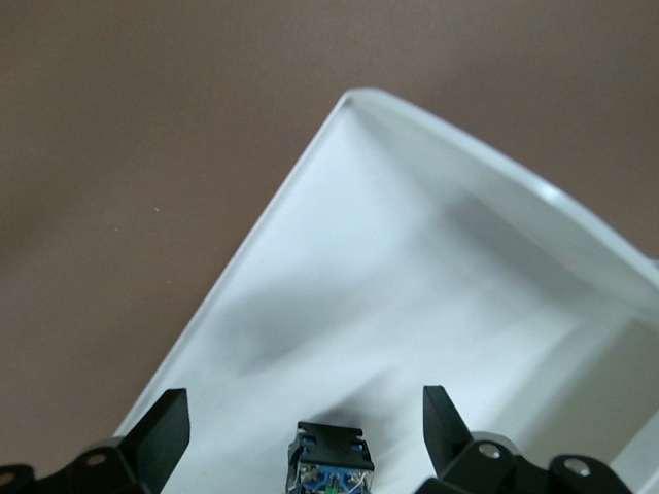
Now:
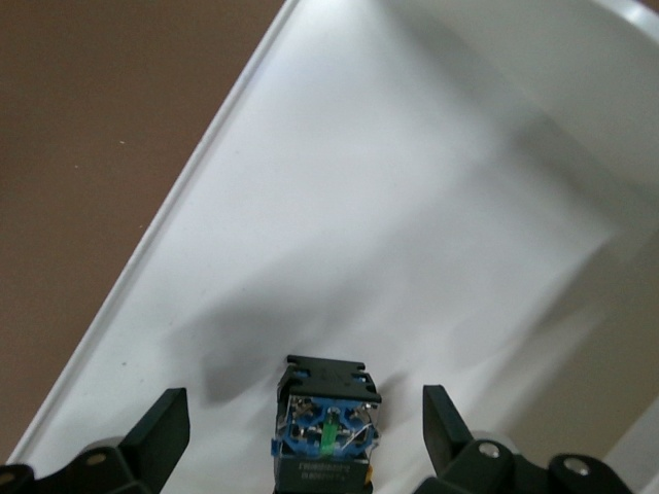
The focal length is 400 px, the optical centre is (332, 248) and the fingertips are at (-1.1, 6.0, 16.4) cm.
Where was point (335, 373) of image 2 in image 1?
[336, 441]
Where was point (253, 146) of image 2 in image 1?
[275, 255]
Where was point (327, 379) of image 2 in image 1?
[330, 447]
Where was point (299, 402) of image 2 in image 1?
[306, 468]
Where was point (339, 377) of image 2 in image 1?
[340, 445]
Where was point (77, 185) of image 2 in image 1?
[116, 246]
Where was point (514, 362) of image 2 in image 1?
[506, 416]
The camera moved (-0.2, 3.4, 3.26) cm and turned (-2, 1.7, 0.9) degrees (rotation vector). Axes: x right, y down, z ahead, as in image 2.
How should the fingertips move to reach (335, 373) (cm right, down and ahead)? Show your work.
Same point in image 1: (336, 441)
Lens distortion: small
With the camera's turn undone = (336, 441) rotated by (2, -1.7, -0.9) degrees = (327, 424)
Shift in y = 424 − 373 = 51 px
Pixels from centre = 424 − 248 = 176 px
Depth = (focal length × move down − pixels from centre × move ahead) ÷ shift = (400 × 3.4 − 176 × 3.26) ÷ 51 = (1360 − 573.76) ÷ 51 = 786.24 ÷ 51 = 15.4 cm
Right of the camera = (x − centre x) × depth ÷ focal length = (335 − 332) × 15.4 ÷ 400 = 0.1 cm
Down from the camera = (y − centre y) × depth ÷ focal length = (373 − 248) × 15.4 ÷ 400 = 4.8 cm
Offset = (right, down, depth) − fingertips = (0.1, 4.8, 15.4) − (-1.1, 6.0, 16.4) = (1.2, -1.2, -1.0) cm
Between the fingers? maybe
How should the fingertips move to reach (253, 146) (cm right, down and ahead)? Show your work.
Same point in image 1: (275, 255)
Lens distortion: small
With the camera's turn undone = (275, 255) rotated by (2, -1.7, -0.9) degrees = (263, 242)
Shift in y = 242 − 146 = 96 px
Pixels from centre = 242 − 248 = -6 px
Depth = (focal length × move down − pixels from centre × move ahead) ÷ shift = (400 × 3.4 − (-6) × 3.26) ÷ 96 = (1360 − (-19.56)) ÷ 96 = 1379.56 ÷ 96 = 14.4 cm
Right of the camera = (x − centre x) × depth ÷ focal length = (253 − 332) × 14.4 ÷ 400 = -2.8 cm
Down from the camera = (y − centre y) × depth ÷ focal length = (146 − 248) × 14.4 ÷ 400 = -3.7 cm
Offset = (right, down, depth) − fingertips = (-2.8, -3.7, 14.4) − (-1.1, 6.0, 16.4) = (-1.7, -9.7, -2.0) cm
Between the fingers? no
